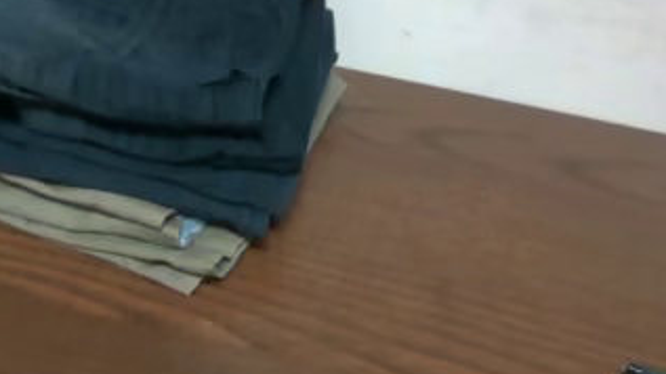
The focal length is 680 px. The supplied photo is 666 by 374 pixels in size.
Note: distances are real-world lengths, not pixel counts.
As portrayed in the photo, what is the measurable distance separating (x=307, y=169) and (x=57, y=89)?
0.588ft

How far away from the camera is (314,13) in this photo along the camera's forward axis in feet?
1.505

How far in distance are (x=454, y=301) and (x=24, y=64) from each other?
258 millimetres

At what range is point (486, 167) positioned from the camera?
1.675 ft

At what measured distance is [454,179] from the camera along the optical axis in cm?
48.7

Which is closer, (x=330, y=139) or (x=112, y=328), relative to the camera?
(x=112, y=328)

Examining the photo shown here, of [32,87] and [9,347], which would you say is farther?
[32,87]

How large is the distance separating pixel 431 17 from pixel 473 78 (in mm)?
68

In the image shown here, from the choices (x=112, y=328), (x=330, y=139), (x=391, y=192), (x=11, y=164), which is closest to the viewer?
(x=112, y=328)

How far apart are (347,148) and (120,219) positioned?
0.629 feet

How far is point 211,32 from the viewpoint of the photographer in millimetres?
396

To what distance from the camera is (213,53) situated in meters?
0.381

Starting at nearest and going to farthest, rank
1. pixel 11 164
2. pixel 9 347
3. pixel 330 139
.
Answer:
pixel 9 347 < pixel 11 164 < pixel 330 139

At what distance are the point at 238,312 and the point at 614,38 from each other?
410 millimetres

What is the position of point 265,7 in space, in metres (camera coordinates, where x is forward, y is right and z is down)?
(0.425, -0.043, -0.113)

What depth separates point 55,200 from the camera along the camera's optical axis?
359 mm

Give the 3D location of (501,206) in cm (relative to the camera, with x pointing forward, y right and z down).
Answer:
(47.0, 11.2, 1.3)

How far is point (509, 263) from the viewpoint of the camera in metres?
0.418

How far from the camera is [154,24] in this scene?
0.400 m

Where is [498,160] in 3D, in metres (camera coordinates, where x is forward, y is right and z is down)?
(0.523, 0.123, -0.020)

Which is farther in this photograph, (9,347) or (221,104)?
(221,104)

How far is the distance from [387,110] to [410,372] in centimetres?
27.0

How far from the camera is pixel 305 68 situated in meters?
0.434
